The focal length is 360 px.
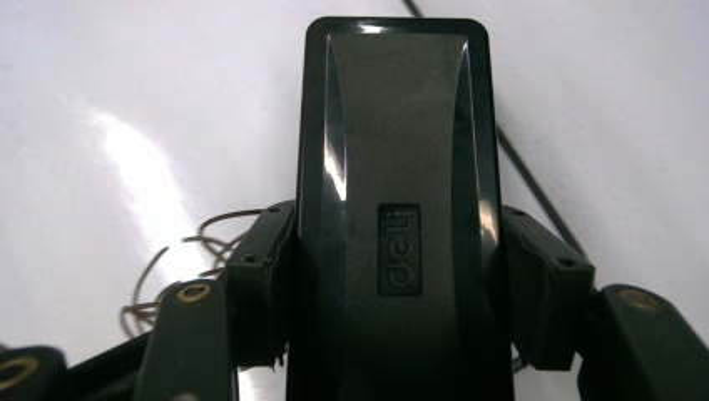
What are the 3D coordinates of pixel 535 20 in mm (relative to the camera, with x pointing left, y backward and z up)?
(-69, -137, 68)

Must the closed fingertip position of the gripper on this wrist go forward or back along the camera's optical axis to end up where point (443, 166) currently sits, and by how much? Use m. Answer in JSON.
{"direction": "back", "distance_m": 0.035}

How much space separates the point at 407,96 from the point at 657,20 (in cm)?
12.8

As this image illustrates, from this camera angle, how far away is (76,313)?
0.108m

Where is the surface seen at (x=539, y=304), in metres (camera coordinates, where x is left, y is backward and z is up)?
(-0.033, -0.064, -0.018)

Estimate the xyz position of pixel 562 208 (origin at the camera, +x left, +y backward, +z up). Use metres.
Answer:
(-0.070, -0.121, -0.003)

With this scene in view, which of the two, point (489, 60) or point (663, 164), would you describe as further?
point (663, 164)

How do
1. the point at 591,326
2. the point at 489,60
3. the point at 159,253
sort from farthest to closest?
the point at 159,253 > the point at 489,60 > the point at 591,326

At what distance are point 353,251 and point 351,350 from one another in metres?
0.019

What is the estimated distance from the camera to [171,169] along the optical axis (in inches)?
4.67

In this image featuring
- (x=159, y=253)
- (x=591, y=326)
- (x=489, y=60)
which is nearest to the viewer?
(x=591, y=326)

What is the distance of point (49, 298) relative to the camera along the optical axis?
109mm

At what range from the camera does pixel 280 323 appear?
0.068m

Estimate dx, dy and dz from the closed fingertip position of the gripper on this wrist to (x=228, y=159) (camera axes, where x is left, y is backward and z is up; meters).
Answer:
(0.050, -0.007, 0.020)

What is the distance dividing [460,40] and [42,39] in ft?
0.473

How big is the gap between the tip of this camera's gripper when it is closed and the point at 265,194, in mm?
39

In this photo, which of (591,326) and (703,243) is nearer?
(591,326)

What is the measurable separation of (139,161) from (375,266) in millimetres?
92

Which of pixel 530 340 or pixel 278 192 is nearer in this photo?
pixel 530 340

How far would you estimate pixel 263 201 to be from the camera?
116 millimetres

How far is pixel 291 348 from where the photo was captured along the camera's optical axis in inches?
2.85

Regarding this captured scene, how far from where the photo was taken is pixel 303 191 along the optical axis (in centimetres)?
7.7

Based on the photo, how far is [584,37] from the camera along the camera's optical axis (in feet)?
0.447

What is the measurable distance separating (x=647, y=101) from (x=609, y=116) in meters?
0.016

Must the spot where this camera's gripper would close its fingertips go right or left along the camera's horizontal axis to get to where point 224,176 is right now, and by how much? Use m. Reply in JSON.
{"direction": "left", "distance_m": 0.051}

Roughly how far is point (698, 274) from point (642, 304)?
88 mm

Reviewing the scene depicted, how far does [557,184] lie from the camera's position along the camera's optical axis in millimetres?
123
